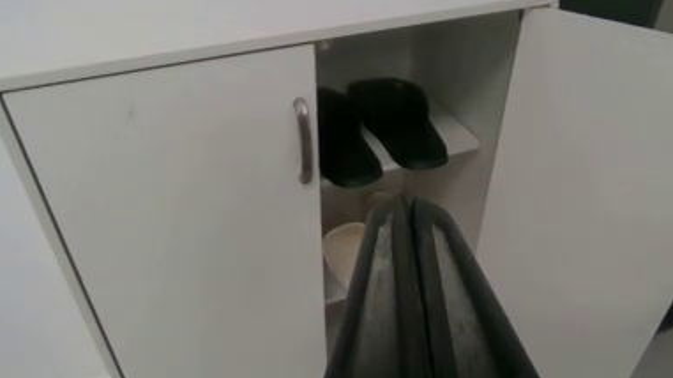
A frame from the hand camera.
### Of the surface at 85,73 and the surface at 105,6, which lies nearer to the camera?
surface at 85,73

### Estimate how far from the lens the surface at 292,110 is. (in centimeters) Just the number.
52.6

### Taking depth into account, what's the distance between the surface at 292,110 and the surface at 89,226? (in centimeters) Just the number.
20.1

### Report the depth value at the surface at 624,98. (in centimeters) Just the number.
58.7

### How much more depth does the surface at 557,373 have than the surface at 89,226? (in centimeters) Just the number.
33.6

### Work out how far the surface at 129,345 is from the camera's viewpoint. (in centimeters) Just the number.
59.8

